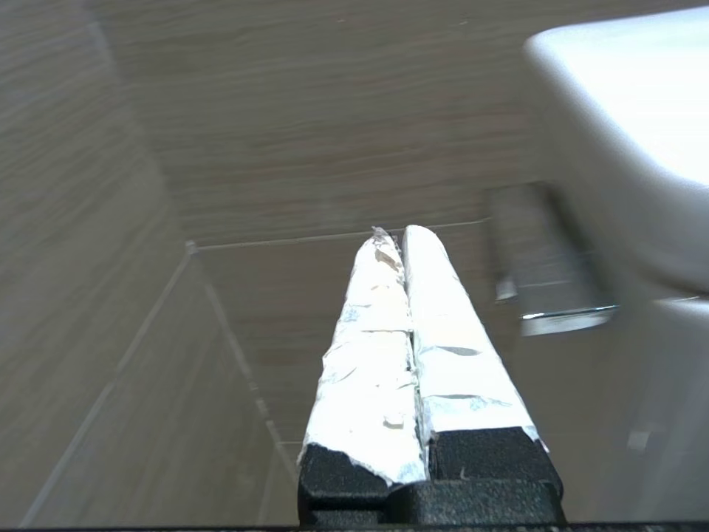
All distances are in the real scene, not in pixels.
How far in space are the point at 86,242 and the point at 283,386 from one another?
1.211ft

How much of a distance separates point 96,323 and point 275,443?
42.2 centimetres

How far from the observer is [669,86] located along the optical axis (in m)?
0.158

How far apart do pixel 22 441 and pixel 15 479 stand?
0.067 ft

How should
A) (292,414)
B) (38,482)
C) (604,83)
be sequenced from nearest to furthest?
1. (604,83)
2. (38,482)
3. (292,414)

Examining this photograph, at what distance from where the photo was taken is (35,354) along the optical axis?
0.933 ft

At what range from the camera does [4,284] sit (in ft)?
0.873

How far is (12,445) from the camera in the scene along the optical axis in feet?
0.860

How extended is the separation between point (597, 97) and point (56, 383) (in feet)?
1.084

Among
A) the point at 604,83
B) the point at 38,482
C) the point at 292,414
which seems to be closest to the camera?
the point at 604,83

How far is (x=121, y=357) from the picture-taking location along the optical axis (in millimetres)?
369

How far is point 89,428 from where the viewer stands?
12.79 inches

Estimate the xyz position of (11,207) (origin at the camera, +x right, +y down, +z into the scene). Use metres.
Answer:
(-0.199, -0.034, 0.275)

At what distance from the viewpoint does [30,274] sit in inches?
11.24

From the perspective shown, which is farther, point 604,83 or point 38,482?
point 38,482

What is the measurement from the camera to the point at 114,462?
1.141ft

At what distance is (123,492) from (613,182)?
0.383 m

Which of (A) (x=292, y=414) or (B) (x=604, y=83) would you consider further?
(A) (x=292, y=414)

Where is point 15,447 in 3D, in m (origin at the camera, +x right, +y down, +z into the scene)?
(-0.191, 0.102, 0.264)

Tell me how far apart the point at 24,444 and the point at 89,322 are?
9.0 cm

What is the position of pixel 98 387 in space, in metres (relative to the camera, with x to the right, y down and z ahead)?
(-0.183, 0.087, 0.339)
